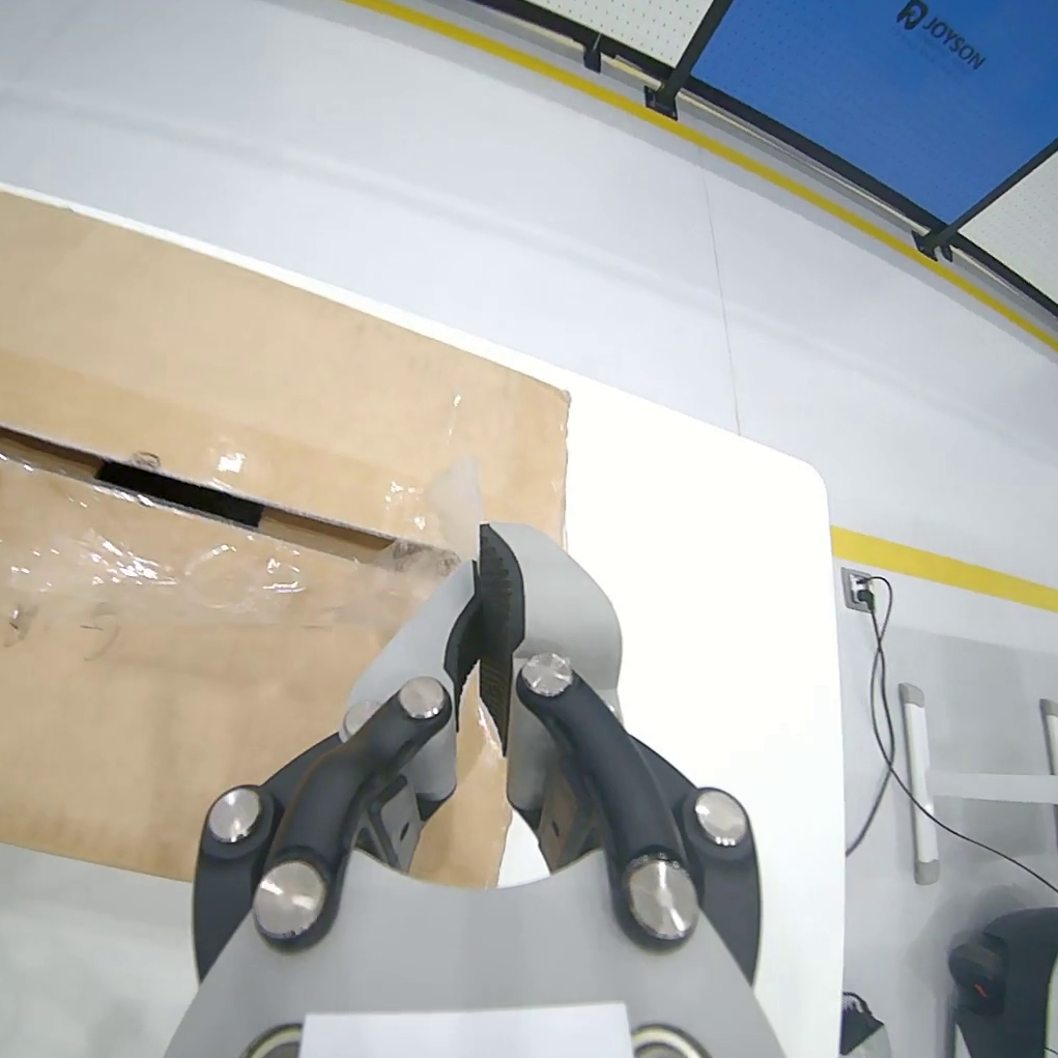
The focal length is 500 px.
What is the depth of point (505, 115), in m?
1.48
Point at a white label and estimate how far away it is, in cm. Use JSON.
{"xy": [540, 1042], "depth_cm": 5.6}
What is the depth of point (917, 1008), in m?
1.02
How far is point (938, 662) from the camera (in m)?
1.38
